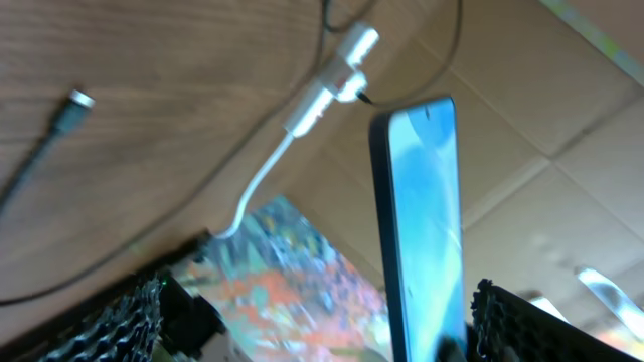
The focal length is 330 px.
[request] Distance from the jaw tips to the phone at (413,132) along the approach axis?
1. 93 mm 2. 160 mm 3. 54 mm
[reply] 3.
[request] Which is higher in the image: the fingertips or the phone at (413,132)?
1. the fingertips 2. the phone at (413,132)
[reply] 2.
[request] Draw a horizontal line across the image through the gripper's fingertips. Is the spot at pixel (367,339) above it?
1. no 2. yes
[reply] 1.
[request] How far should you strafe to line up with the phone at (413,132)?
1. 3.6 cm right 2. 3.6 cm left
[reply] 1.
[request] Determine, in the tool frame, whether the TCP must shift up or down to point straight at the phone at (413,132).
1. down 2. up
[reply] 2.
